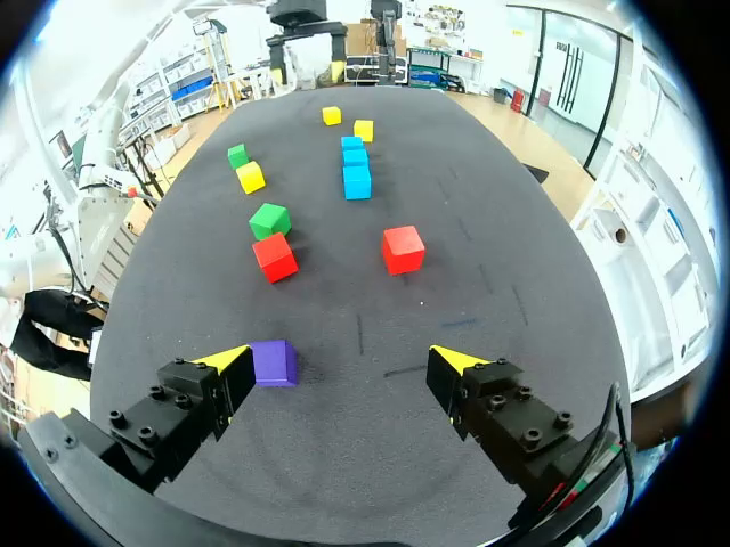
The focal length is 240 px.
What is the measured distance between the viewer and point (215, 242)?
0.26 m

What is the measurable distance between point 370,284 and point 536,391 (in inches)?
7.54

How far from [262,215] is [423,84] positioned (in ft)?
13.66

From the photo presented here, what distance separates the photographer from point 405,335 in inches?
7.38

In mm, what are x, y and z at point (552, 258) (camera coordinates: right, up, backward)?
(256, 9, -223)

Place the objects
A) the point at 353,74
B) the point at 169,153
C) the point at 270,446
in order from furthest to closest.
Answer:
the point at 353,74, the point at 169,153, the point at 270,446

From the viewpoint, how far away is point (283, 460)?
0.427ft

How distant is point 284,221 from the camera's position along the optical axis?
0.24 metres

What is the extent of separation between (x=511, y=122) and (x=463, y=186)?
3.53 metres

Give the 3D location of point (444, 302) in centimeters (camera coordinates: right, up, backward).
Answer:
(8.5, -3.3, -20.3)

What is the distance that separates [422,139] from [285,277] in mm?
342

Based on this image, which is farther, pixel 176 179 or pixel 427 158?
pixel 176 179

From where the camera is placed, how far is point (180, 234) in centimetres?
27.1

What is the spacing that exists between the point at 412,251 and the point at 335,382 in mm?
123

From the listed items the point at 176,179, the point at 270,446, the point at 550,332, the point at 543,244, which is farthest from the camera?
the point at 176,179

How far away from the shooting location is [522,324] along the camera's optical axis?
18.2 centimetres

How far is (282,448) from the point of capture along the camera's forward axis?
0.447ft

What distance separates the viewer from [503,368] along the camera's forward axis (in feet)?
0.22

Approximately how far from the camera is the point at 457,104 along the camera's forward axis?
527 millimetres

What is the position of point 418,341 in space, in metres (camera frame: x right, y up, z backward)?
(0.056, -0.062, -0.184)

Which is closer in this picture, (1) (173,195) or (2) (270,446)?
(2) (270,446)

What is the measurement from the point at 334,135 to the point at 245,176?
0.20 m

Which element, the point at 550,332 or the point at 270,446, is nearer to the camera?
the point at 270,446
